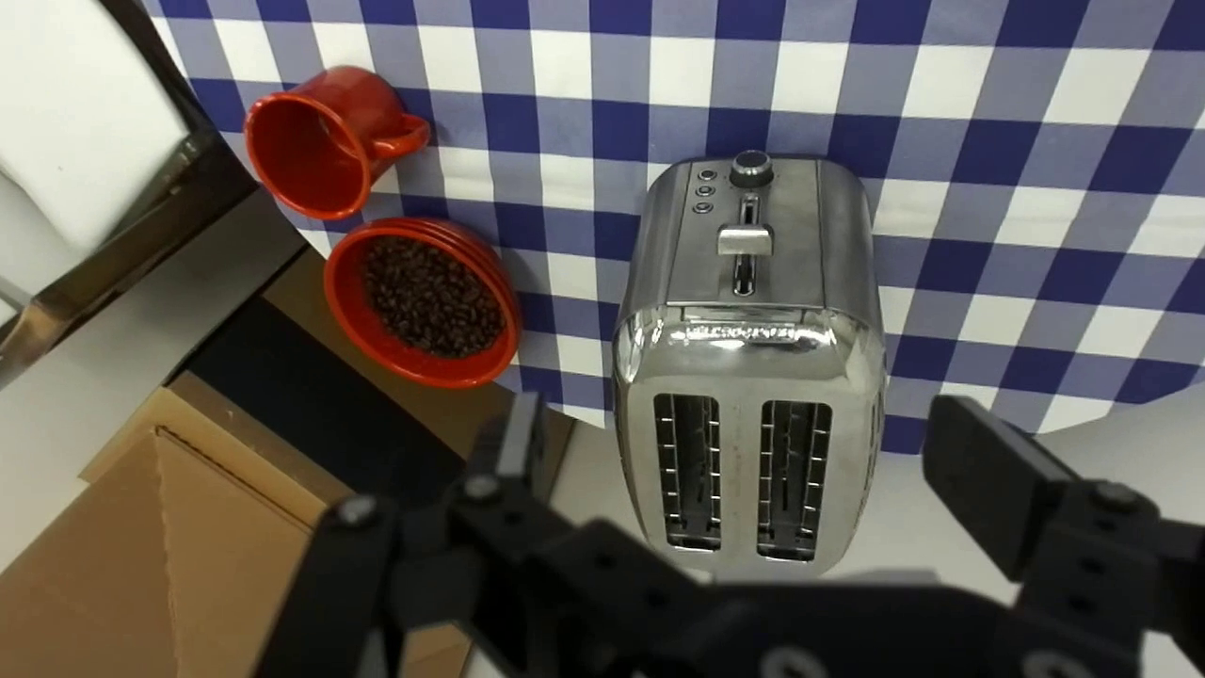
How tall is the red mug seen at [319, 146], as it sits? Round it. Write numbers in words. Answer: Eight centimetres.
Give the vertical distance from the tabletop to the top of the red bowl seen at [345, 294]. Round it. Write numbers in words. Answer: Six centimetres.
